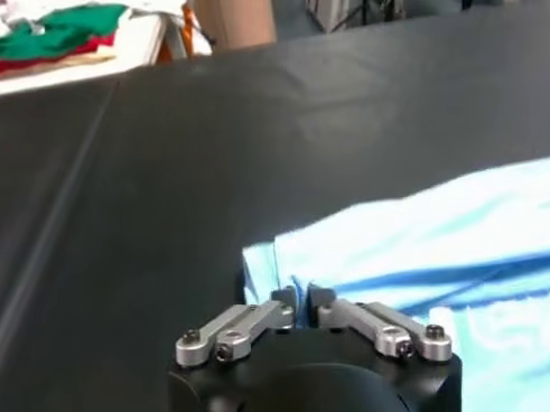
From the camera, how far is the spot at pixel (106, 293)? Around 28.0 centimeters.
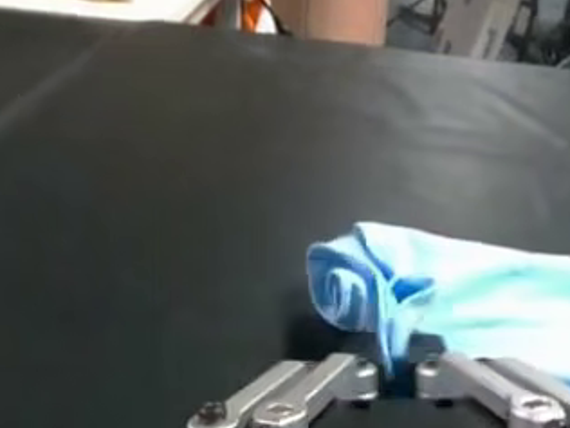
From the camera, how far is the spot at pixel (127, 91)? Around 42.4 centimeters.
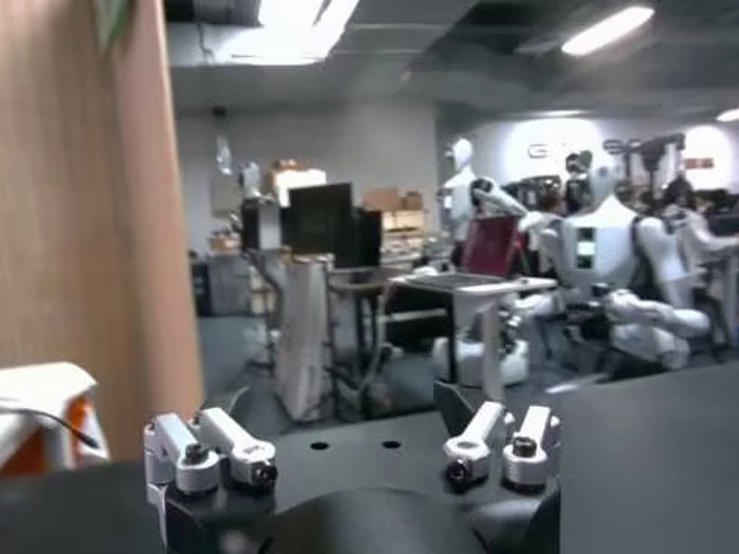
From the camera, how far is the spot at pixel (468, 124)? Around 754.3 centimeters.
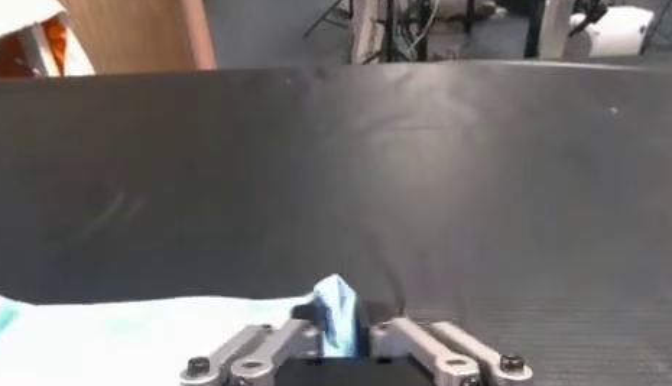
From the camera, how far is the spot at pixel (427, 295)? Around 23.9 centimeters.
